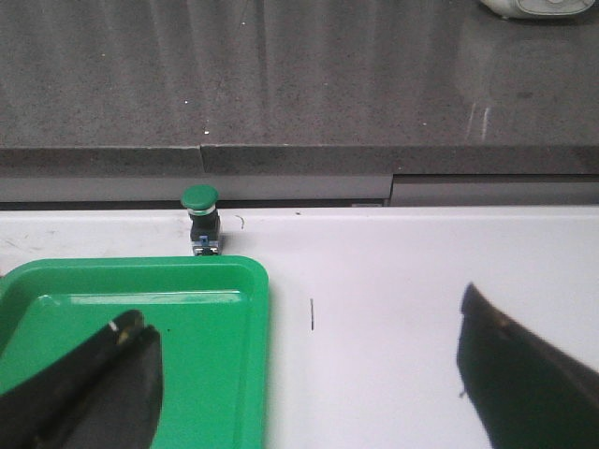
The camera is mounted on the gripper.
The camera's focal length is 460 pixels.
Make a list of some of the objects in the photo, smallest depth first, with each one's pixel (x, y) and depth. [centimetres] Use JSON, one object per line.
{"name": "green plastic tray", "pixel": [210, 314], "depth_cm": 45.0}
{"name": "black bottle with green cap", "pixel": [199, 201], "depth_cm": 47.5}

